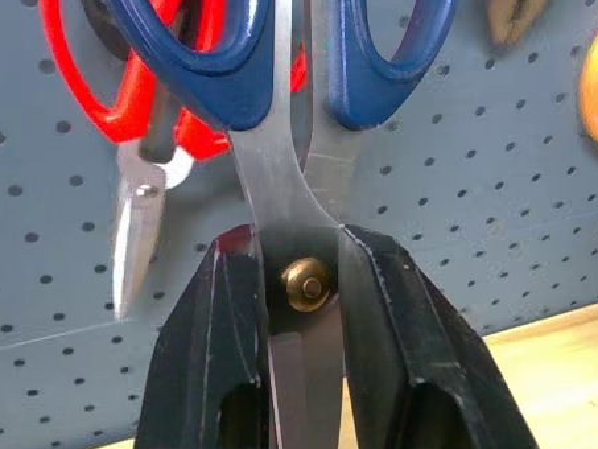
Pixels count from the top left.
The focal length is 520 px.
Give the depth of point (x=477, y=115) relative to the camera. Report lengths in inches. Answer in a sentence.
The estimated depth of point (x=477, y=115) from the camera is 10.4 inches.

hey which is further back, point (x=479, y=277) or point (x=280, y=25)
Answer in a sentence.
Given point (x=479, y=277) and point (x=280, y=25), the farther one from the lens is point (x=479, y=277).

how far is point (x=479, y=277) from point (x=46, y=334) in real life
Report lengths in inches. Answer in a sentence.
Between point (x=46, y=334) and point (x=479, y=277), the distance is 10.1 inches.

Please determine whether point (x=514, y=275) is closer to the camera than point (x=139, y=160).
no

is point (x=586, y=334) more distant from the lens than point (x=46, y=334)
yes

